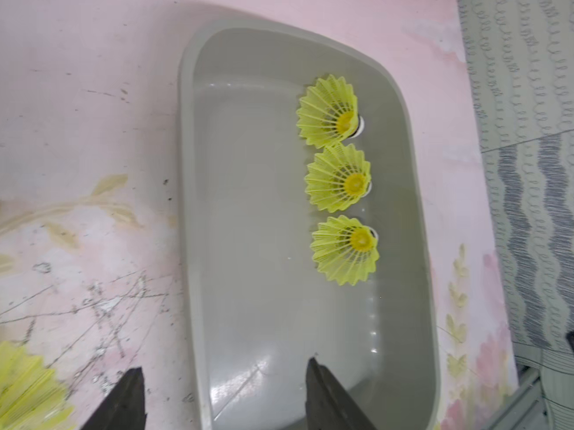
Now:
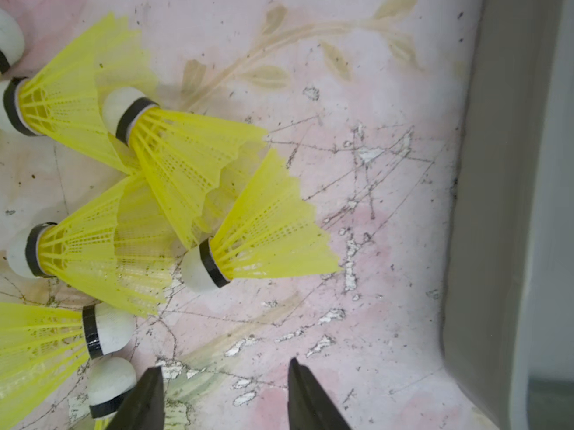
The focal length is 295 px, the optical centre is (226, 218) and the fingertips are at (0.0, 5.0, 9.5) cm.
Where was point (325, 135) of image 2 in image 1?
[63, 300]
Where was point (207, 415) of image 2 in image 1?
out of view
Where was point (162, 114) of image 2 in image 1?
out of view
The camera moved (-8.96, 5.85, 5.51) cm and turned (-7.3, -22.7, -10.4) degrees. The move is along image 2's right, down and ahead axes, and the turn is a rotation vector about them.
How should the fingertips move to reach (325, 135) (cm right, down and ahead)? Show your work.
In image 1: (63, 300)
Lens distortion: small
Without the rotation = (63, 300) rotated by (7.3, 22.7, 10.4) degrees = (188, 236)
Disparity in x = 188 - 325 = -137 px
Pixels from centre = 188 - 226 = -38 px
Depth = (focal length * move right - pixels from centre * move ahead) / disparity = (295 * (-8.96) - (-38) * 5.51) / (-137) = (-2643.2 - (-209.38)) / (-137) = -2433.82 / (-137) = 17.8 cm
Right of the camera ≈ 6.0 cm
Down from the camera ≈ -4.7 cm
From the fingertips = (right, down, depth) - fingertips = (6.0, -4.7, 17.8) - (0.0, 5.0, 9.5) = (6.0, -9.7, 8.3) cm
Between the fingers? no
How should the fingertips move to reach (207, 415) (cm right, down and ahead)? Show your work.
In image 1: out of view, so can't triangulate
Depth by eye ≈ 18.4 cm
Right of the camera ≈ -1.2 cm
Down from the camera ≈ 11.6 cm
From the fingertips = (right, down, depth) - fingertips = (-1.2, 11.6, 18.4) - (0.0, 5.0, 9.5) = (-1.2, 6.6, 8.9) cm
Between the fingers? no
